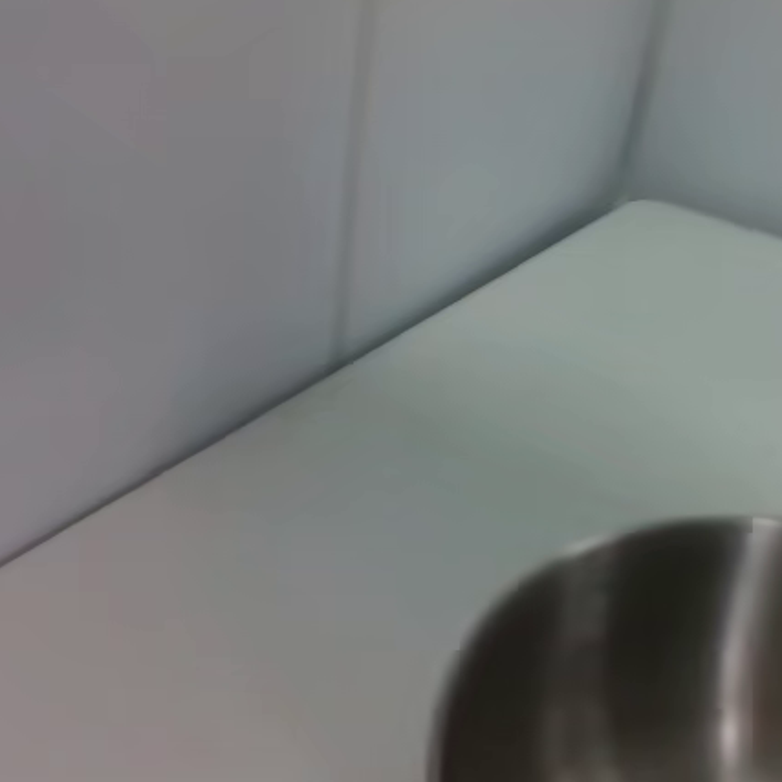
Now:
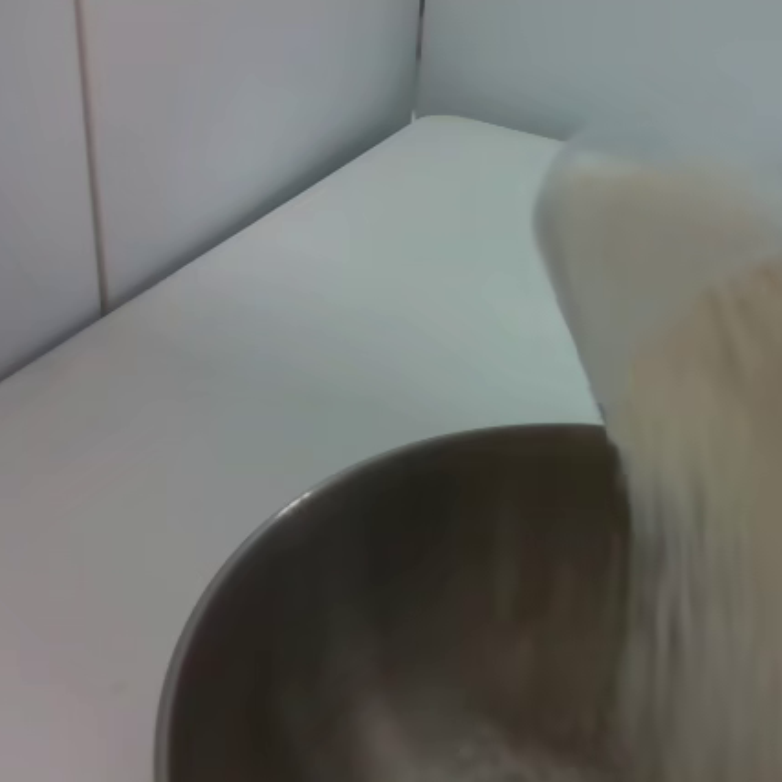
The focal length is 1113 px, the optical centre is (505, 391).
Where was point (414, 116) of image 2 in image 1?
[624, 199]
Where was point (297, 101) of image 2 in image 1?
[520, 182]
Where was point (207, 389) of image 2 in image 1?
[427, 446]
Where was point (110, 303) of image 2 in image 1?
[344, 357]
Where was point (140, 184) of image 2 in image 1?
[380, 251]
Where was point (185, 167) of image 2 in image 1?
[419, 238]
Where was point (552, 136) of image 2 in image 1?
[754, 228]
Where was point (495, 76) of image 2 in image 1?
[704, 167]
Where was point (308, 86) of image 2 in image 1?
[531, 169]
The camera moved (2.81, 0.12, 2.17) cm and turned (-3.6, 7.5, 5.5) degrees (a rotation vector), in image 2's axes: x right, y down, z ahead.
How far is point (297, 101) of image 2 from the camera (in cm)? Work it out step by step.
Match in image 1: (520, 182)
Lens distortion: small
Without the rotation = (520, 182) rotated by (3.6, -7.5, -5.5) degrees = (349, 113)
Shift in x = 349 - 297 = 52 px
Pixels from centre = 349 - 505 = -156 px
Depth = (focal length * move right - pixels from centre * move ahead) / shift = (1113 * 2.81 - (-156) * 2.17) / 52 = (3127.53 - (-338.52)) / 52 = 3466.05 / 52 = 66.7 cm
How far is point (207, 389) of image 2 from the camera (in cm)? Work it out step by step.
Match in image 1: (427, 446)
Lens distortion: small
Without the rotation = (427, 446) rotated by (3.6, -7.5, -5.5) degrees = (281, 391)
Shift in x = 281 - 207 = 74 px
Pixels from centre = 281 - 505 = -224 px
Depth = (focal length * move right - pixels from centre * move ahead) / shift = (1113 * 2.81 - (-224) * 2.17) / 74 = (3127.53 - (-486.08)) / 74 = 3613.61 / 74 = 48.8 cm
